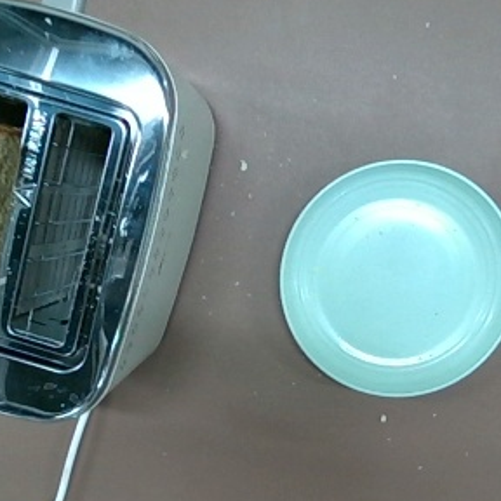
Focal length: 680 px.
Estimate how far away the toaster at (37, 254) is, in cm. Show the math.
Real size ≈ 24.4 cm
Opposite edges: (5, 412), (87, 17)
Apparent size = √((87 − 5)² + (412 − 17)²) = 403 px
Depth = focal length × real size ÷ apparent size = 680 × 24.4 ÷ 403 = 41.2 cm
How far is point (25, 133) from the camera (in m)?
0.392
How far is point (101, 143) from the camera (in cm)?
44.2
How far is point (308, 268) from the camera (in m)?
0.576
